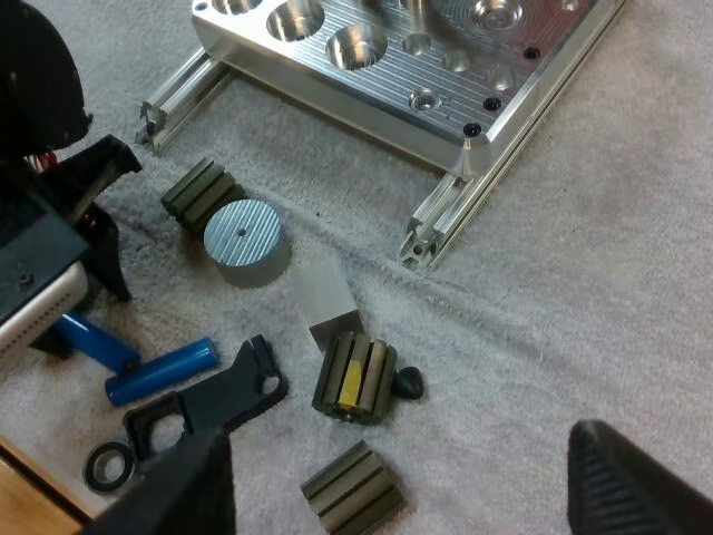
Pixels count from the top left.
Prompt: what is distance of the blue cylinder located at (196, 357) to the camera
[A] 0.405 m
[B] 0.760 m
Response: A

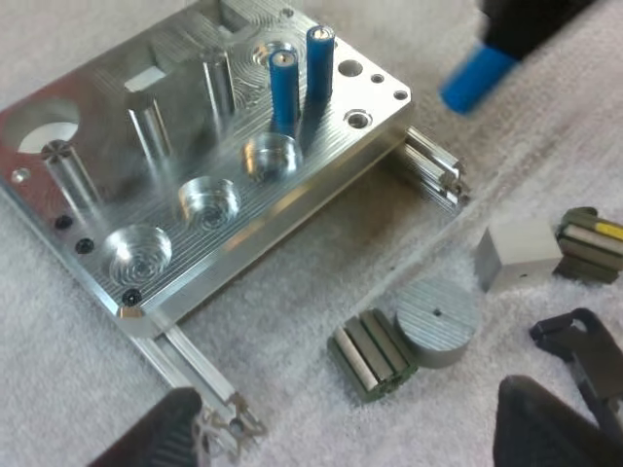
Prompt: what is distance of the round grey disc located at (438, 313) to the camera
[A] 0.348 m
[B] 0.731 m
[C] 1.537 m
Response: A

